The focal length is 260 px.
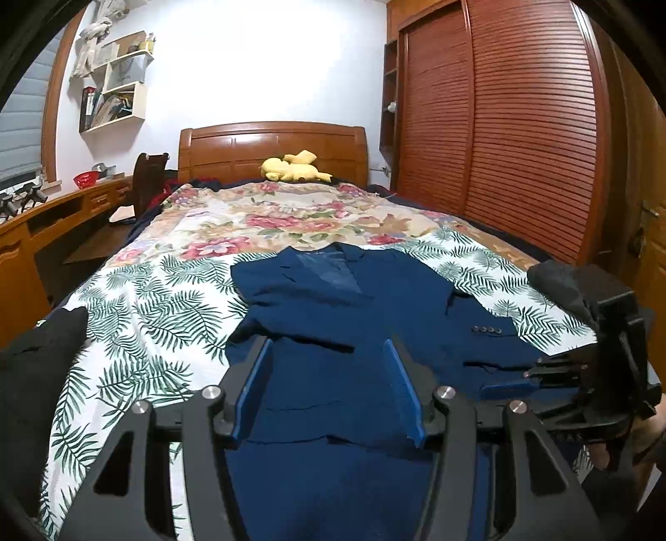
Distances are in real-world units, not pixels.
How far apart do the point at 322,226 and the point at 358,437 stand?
0.819m

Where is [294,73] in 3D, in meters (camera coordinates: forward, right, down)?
(1.555, -0.291, -1.621)

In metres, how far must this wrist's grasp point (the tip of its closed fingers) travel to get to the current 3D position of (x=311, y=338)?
0.216

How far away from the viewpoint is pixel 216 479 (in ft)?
0.137

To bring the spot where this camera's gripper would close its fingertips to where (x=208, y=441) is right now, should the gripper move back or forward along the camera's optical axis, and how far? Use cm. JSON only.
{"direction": "back", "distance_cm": 7.8}

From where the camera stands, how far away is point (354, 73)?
1.662 m

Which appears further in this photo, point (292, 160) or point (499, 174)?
point (292, 160)

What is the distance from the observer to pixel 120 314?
1.200 feet

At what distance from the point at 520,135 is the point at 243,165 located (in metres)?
1.708

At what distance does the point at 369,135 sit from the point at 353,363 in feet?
7.000

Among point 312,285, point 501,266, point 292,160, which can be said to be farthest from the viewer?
point 292,160

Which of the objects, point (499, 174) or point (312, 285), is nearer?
point (312, 285)

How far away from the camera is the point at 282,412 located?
9.00 inches

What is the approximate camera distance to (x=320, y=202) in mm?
1367

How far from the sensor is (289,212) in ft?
3.794

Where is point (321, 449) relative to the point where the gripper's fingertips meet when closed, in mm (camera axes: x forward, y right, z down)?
(61, -8, 120)

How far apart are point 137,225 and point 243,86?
1.371 metres

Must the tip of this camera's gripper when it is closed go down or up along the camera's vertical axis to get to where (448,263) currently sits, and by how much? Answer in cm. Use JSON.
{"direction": "up", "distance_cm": 7.0}

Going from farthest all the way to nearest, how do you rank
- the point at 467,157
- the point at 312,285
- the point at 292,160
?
1. the point at 292,160
2. the point at 467,157
3. the point at 312,285

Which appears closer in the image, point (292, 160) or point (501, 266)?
point (501, 266)

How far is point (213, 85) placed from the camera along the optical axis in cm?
140.9

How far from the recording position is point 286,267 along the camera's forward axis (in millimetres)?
579

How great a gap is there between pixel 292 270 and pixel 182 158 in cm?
162.2

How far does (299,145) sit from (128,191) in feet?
4.487

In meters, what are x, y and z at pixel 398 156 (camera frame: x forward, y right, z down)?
(1.657, 0.491, -0.866)

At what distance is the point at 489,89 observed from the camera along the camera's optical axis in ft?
2.499

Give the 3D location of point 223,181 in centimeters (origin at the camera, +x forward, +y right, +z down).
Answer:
(163.1, -76.8, -68.5)
